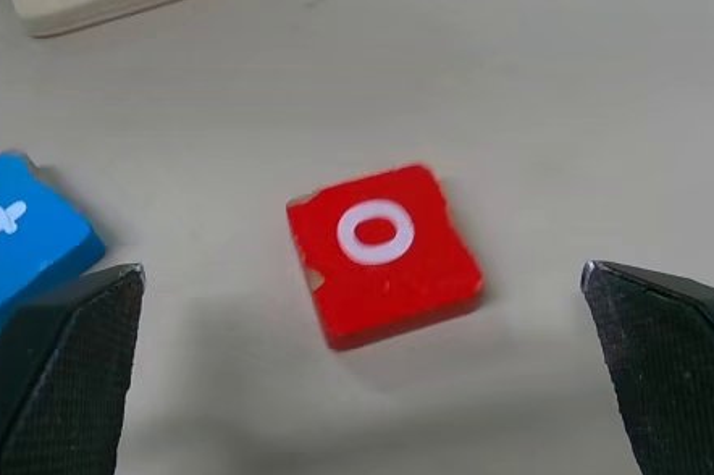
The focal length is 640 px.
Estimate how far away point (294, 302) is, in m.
0.125
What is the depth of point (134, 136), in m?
0.148
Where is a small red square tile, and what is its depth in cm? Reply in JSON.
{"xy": [388, 264], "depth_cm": 11.8}
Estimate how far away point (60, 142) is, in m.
0.148
